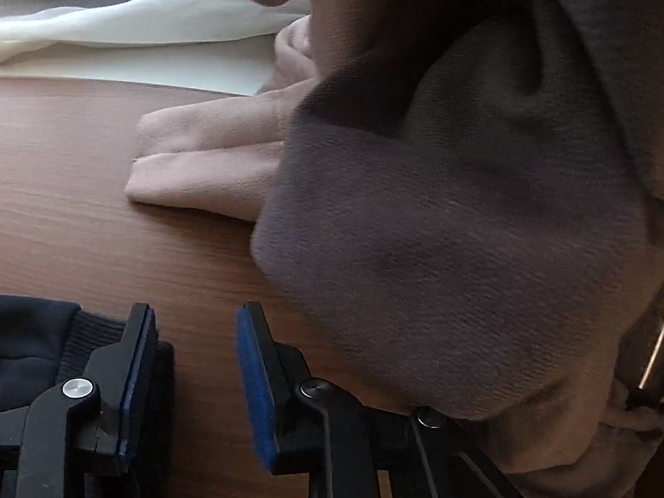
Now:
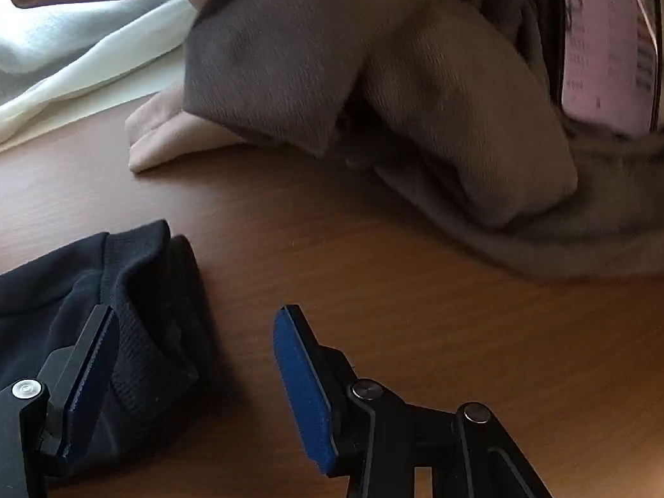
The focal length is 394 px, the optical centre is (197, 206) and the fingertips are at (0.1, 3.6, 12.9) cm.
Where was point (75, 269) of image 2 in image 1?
[25, 333]
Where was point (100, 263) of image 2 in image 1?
[59, 348]
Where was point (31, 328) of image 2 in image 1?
out of view
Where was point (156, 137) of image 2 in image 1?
[173, 170]
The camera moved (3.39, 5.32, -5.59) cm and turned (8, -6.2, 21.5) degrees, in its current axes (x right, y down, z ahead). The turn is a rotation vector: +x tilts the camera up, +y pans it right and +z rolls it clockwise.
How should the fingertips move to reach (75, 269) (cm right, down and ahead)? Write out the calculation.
Same point in image 1: (25, 333)
Lens distortion: too large to triangulate
Estimated depth ≈ 18.3 cm
Right of the camera ≈ -5.9 cm
Down from the camera ≈ 3.1 cm
From the fingertips = (right, down, depth) - fingertips = (-5.9, 3.1, 18.3) - (0.1, 3.6, 12.9) = (-6.0, -0.5, 5.4) cm
Between the fingers? no
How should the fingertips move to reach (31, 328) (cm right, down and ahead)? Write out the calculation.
Same point in image 1: out of view, so can't triangulate
Estimated depth ≈ 17.9 cm
Right of the camera ≈ -8.3 cm
Down from the camera ≈ 6.2 cm
From the fingertips = (right, down, depth) - fingertips = (-8.3, 6.2, 17.9) - (0.1, 3.6, 12.9) = (-8.4, 2.6, 5.0) cm
Between the fingers? no
